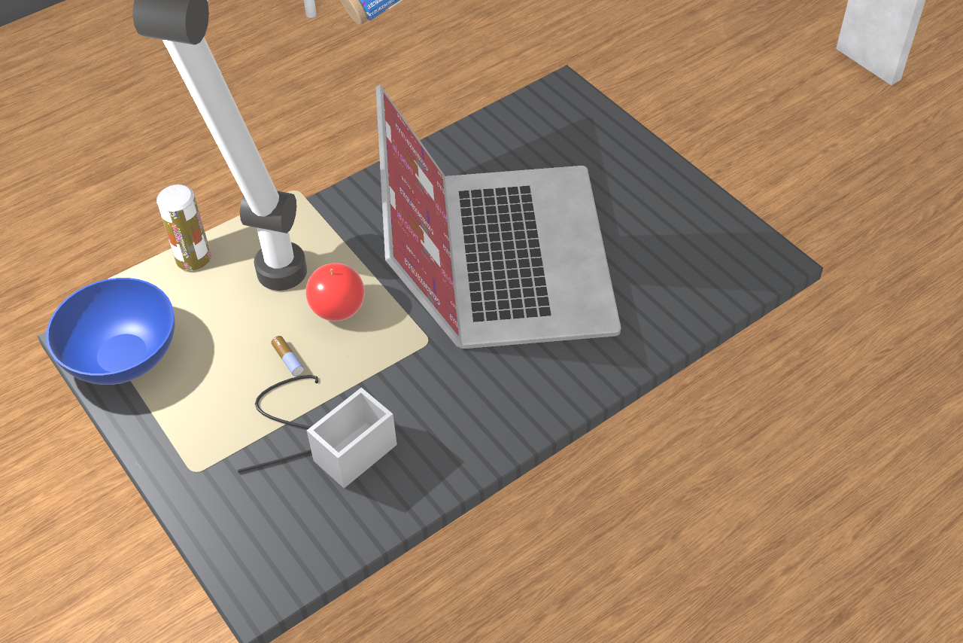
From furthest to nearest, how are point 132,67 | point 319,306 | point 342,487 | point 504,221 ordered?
1. point 132,67
2. point 504,221
3. point 319,306
4. point 342,487

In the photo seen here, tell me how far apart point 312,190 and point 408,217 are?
4.002ft

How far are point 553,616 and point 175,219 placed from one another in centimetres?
97.0

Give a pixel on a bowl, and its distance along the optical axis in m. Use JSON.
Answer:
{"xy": [111, 330], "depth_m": 1.738}

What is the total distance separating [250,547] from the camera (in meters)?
1.522

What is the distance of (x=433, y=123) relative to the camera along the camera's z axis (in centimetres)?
299.0

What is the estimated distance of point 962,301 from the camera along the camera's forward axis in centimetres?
259.8

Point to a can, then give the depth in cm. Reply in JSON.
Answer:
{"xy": [183, 227], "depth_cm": 174.1}

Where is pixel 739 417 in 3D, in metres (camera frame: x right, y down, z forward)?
(0.510, 0.190, 2.420)

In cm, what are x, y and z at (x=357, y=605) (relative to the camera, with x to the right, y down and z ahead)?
(-22.1, 50.6, 217.9)

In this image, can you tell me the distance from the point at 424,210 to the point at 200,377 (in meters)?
0.393

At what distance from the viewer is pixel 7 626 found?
2167 millimetres

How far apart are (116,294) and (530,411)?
61.2cm

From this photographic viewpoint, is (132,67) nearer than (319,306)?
No

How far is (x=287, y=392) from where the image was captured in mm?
1671

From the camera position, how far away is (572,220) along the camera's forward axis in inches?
72.91

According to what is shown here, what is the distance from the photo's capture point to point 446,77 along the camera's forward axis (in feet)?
10.167

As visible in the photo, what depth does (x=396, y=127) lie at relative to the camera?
177.0 cm

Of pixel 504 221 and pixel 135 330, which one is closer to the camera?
pixel 135 330
